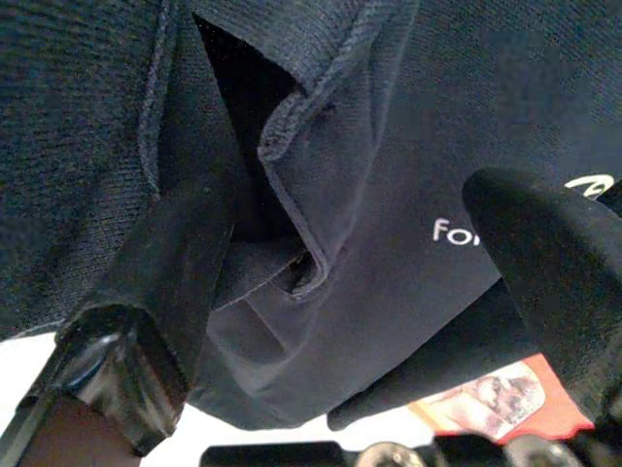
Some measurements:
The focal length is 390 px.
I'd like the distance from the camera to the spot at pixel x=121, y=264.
2.5 inches
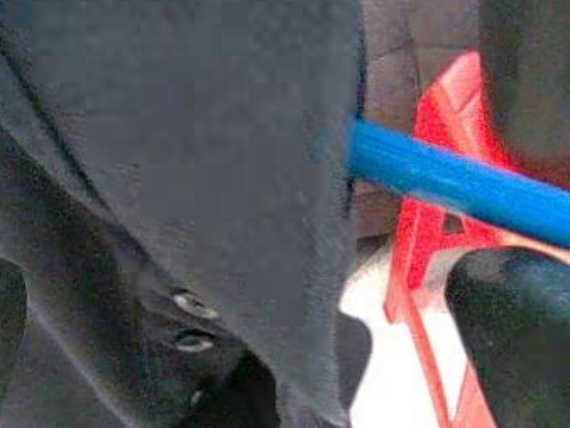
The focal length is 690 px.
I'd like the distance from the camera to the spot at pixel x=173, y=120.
3.4 inches
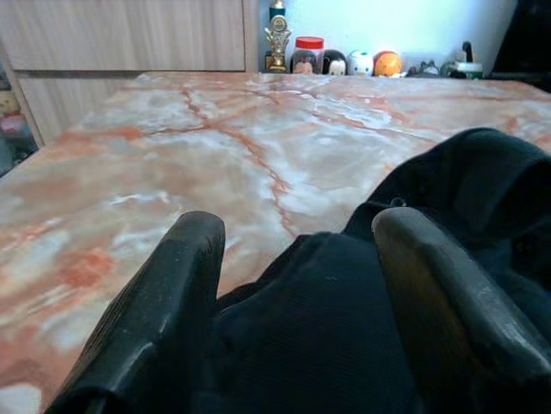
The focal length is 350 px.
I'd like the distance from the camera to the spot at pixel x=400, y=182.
9.2 inches
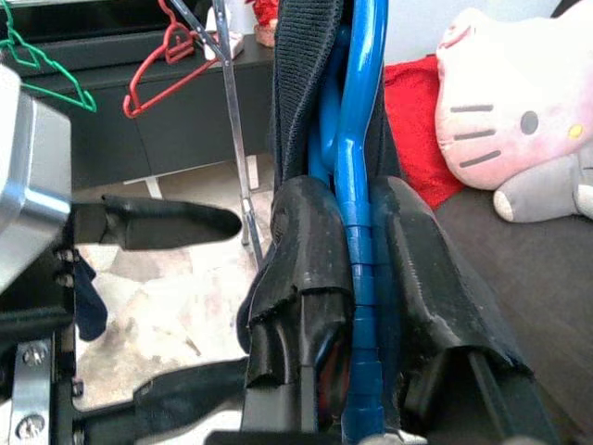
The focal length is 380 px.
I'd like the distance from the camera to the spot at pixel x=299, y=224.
2.8 inches
